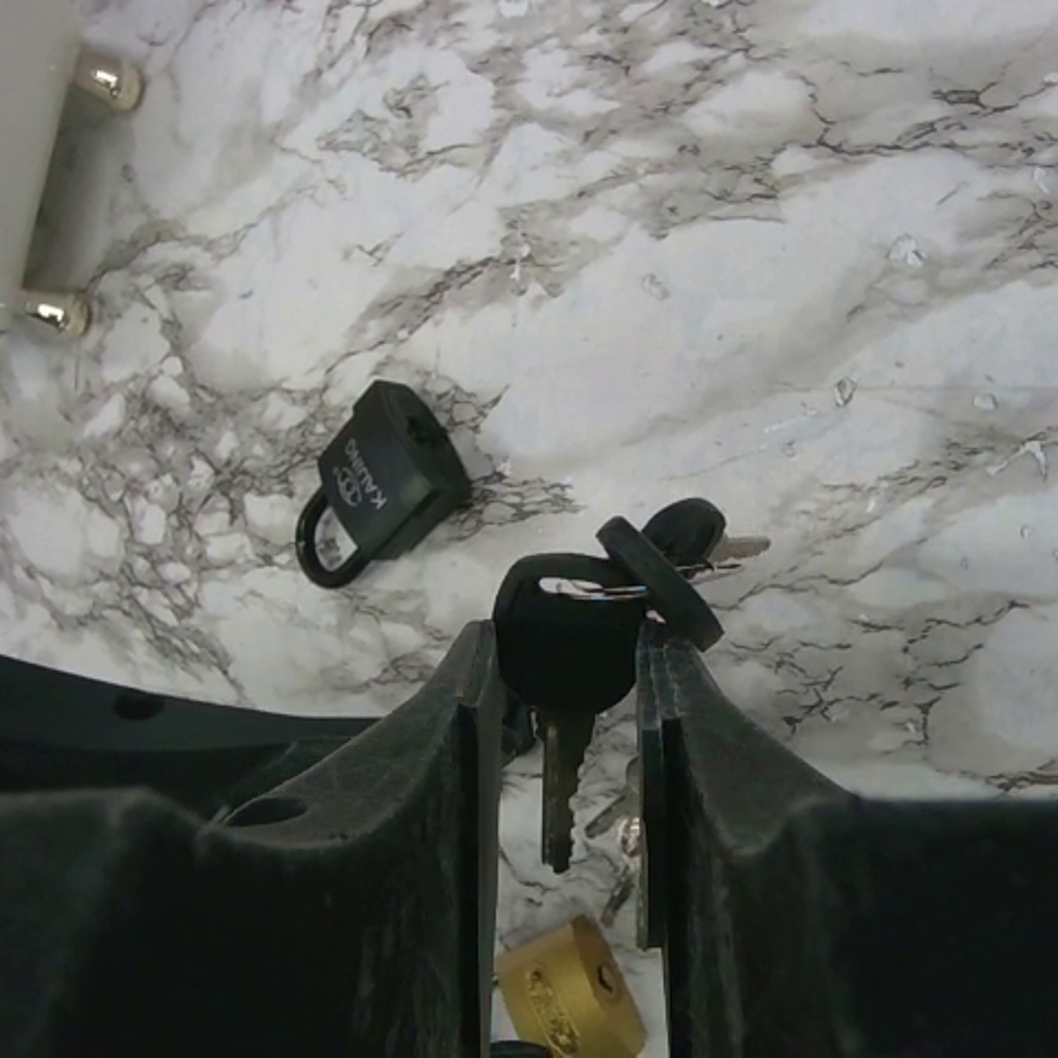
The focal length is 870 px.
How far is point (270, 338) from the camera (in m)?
0.403
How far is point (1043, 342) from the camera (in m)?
0.245
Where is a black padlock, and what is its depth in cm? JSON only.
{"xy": [395, 479], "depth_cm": 32.5}
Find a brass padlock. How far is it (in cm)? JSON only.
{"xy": [560, 981], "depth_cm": 29.6}
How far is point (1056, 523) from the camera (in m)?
0.242
